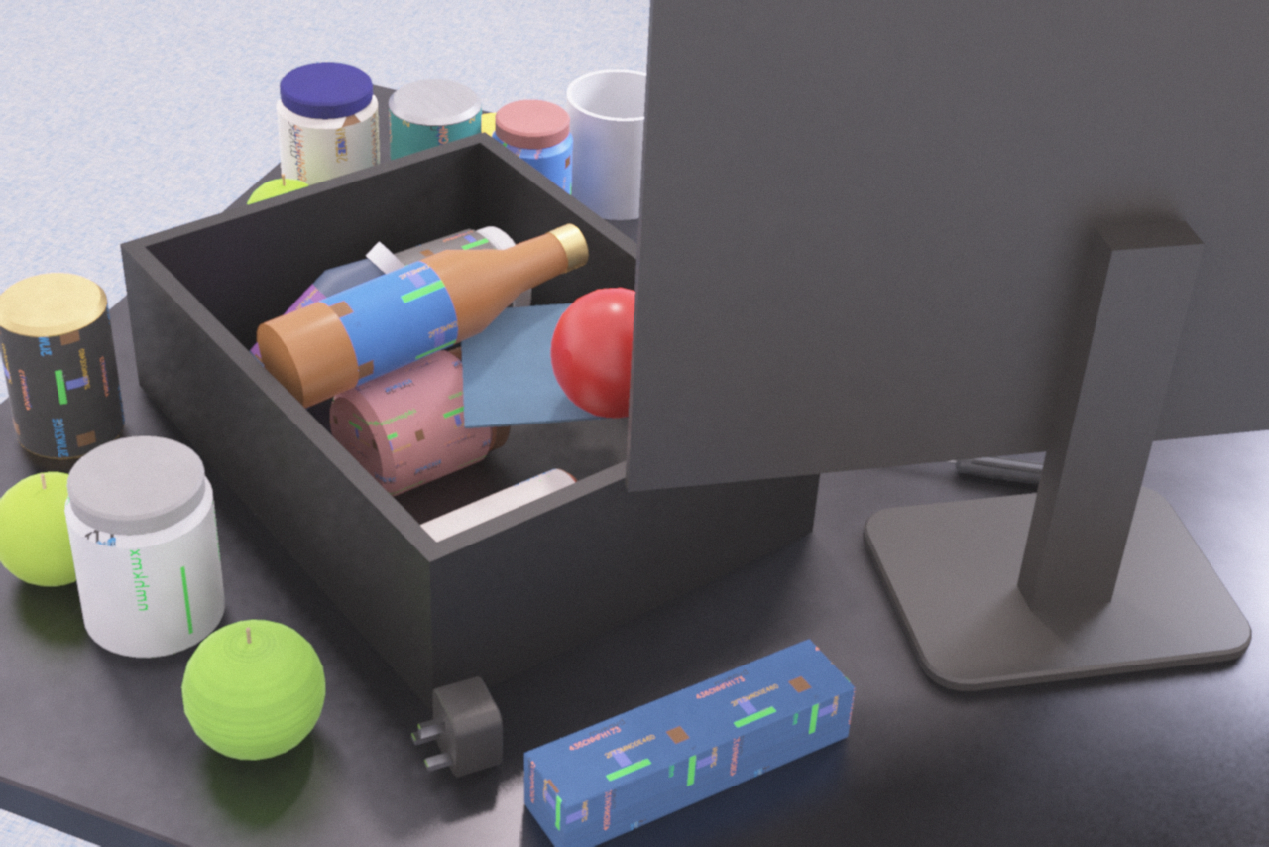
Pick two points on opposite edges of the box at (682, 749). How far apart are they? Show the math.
Actual span ≈ 20.0 cm
Edge pixels: (530, 811), (850, 682)
Span in the image = sqrt((850 - 530)^2 + (811 - 682)^2) = 345 px
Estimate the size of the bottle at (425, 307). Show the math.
Actual span ≈ 23.6 cm
Edge pixels: (269, 371), (585, 243)
Span in the image = sqrt((585 - 269)^2 + (371 - 243)^2) = 341 px
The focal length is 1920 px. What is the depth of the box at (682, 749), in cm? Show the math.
Distance from the camera = focal length * actual span / span in the image = 1920 * 20.0 / 345 = 111.3 cm
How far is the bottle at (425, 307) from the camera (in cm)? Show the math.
Distance from the camera = focal length * actual span / span in the image = 1920 * 23.6 / 341 = 132.9 cm
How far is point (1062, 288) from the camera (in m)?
1.105
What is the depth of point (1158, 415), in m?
1.144
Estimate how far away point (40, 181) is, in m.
3.329
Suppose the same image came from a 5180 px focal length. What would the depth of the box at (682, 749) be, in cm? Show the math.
Distance from the camera = focal length * actual span / span in the image = 5180 * 20.0 / 345 = 300.3 cm
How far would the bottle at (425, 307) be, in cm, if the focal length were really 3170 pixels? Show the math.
Distance from the camera = focal length * actual span / span in the image = 3170 * 23.6 / 341 = 219.4 cm
